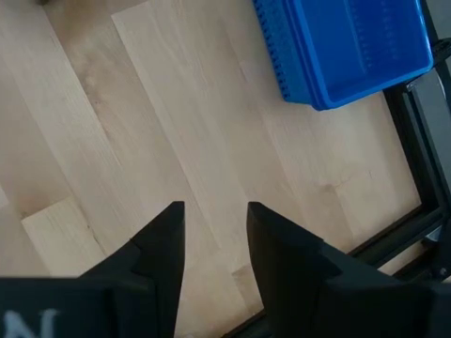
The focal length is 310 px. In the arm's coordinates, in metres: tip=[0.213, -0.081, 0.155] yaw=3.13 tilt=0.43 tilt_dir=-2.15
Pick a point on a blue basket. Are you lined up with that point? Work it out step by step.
Blue basket: pixel (349, 45)
Spot straight below the gripper: (150, 191)
Gap right in the picture ≈ 0.194 m
Gap up in the picture ≈ 0.143 m
Picture right, in the arm's axes = (cos(yaw), sin(yaw)) = (cos(3.13), sin(3.13)) = (-1.000, 0.012)
Picture up, in the arm's axes = (-sin(yaw), cos(yaw)) = (-0.012, -1.000)
Move = gap right × picture right + gap up × picture up = 0.194 × (-1.000, 0.012) + 0.143 × (-0.012, -1.000) = (-0.196, -0.141) m
Target = tip + move = (0.213, -0.081) + (-0.196, -0.141) = (0.017, -0.222) m
Length of the move = √((-0.196)² + (-0.141)²) = 0.241 m
Lined up (within 0.02 m)? 0.241 ≥ 0.02, so no
